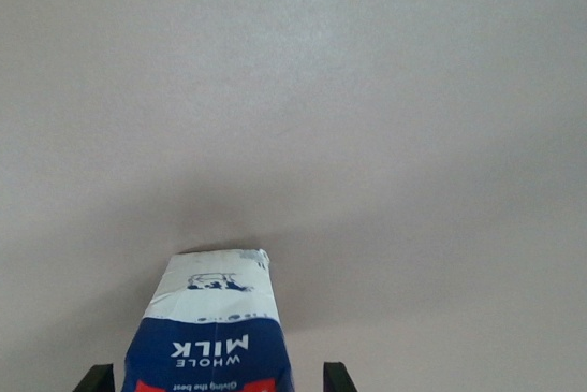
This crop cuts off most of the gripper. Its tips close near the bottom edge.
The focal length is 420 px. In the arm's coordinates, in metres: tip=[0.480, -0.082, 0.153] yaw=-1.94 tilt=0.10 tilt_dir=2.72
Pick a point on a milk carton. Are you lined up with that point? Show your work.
Milk carton: pixel (213, 383)
Going straight down, the gripper lands at: (218, 375)
Offset right in the image ~ -0.001 m
Offset up in the image ~ 0.004 m
Image right, in the arm's axes = (cos(yaw), sin(yaw)) = (cos(-1.94), sin(-1.94)) = (-0.361, -0.933)
Image up, in the arm's axes = (-sin(yaw), cos(yaw)) = (0.933, -0.361)
Move = offset right * image right + offset up * image up = -0.001 * (-0.361, -0.933) + 0.004 * (0.933, -0.361) = (0.004, -0.001) m
Target = tip + move = (0.480, -0.082) + (0.004, -0.001) = (0.484, -0.083) m
Length of the move = sqrt(0.004**2 + (-0.001)**2) = 0.004 m
Lined up (within 0.02 m)? 0.004 < 0.02, so yes
